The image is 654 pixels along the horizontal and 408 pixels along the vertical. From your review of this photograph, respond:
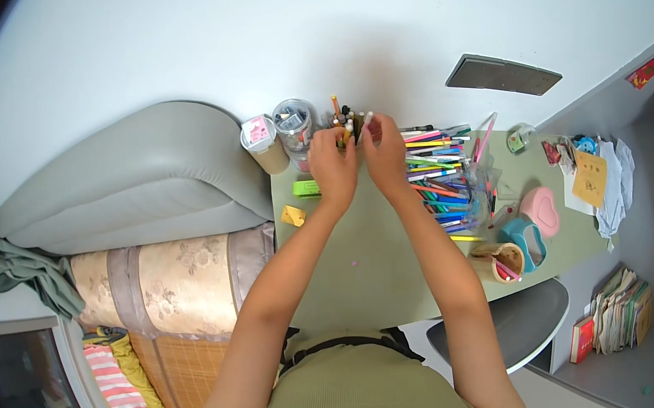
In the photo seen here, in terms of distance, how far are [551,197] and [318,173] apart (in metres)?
0.590

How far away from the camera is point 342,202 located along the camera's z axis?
406 millimetres

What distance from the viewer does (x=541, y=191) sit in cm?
49.3

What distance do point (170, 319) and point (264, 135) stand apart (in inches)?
30.74

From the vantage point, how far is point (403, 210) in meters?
0.390

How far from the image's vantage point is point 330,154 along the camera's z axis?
39.6 centimetres

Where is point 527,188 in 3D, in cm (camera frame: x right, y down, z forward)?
(55.5, -5.0, 56.7)

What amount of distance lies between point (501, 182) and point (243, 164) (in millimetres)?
632

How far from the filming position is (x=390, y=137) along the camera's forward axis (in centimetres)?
39.4

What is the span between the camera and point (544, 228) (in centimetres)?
48.3

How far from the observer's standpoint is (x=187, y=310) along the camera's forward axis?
2.409 feet

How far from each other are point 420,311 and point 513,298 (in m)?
0.346

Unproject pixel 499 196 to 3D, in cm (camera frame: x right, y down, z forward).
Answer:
(44.2, -2.2, 56.4)

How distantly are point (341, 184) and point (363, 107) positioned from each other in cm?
18.5

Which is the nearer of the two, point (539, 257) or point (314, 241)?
point (314, 241)

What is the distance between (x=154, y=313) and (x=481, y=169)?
1.153 metres

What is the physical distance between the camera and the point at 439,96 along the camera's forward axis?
0.452m

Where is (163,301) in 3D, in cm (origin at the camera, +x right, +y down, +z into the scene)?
(-58.8, 33.5, 74.0)

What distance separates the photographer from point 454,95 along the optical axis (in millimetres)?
444
